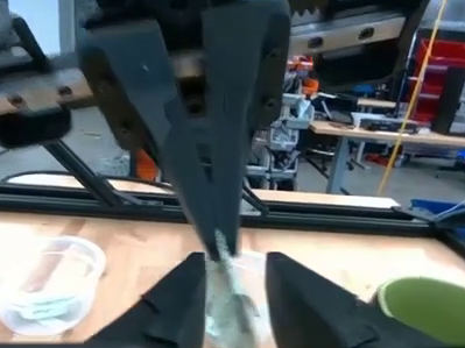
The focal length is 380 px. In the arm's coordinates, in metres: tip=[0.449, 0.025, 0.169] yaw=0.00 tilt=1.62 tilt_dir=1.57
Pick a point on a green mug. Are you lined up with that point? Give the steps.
Green mug: pixel (448, 311)
Spot straight below the gripper: (233, 275)
Error right in the image ~ 0.159 m
Error up in the image ~ 0.113 m (measured in the arm's xy plane; from this camera angle, the point appears below the landing spot)
Image right, in the arm's axes = (cos(yaw), sin(yaw)) = (cos(0.00), sin(0.00)) = (1.000, 0.000)
Image up, in the arm's axes = (-sin(yaw), cos(yaw)) = (0.000, 1.000)
Move = error right * image right + error up * image up = 0.159 * (1.000, 0.000) + 0.113 * (0.000, 1.000) = (0.159, 0.113) m
New position = tip + move = (0.449, 0.025) + (0.159, 0.113) = (0.608, 0.138) m
Length of the move = sqrt(0.159**2 + 0.113**2) = 0.195 m
Lined up (within 0.02 m)? 0.195 >= 0.02, so no
